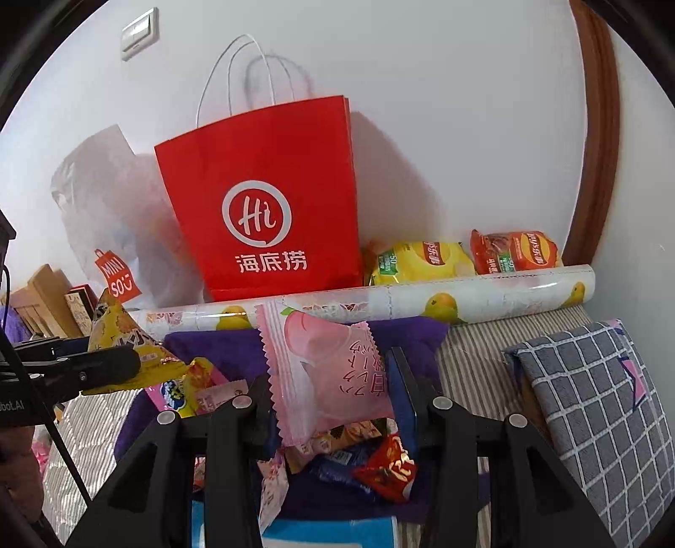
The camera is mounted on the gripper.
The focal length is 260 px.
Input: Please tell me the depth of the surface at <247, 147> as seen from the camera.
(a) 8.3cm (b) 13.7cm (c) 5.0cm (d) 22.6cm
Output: (d)
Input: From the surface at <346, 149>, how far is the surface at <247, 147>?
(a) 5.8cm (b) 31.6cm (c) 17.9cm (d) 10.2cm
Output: (d)
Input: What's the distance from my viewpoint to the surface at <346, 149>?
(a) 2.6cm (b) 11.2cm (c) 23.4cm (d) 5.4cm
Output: (c)
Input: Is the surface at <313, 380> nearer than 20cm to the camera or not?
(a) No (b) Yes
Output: (b)
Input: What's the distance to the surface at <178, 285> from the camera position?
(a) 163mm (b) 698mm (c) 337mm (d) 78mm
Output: (c)
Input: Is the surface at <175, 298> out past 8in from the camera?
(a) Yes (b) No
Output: (a)
